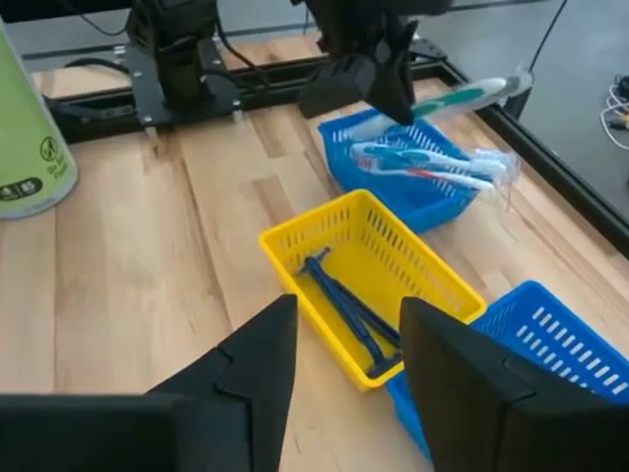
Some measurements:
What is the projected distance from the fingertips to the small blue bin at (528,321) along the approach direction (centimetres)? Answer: 19.7 cm
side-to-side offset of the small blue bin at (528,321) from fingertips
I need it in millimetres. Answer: 158 mm right
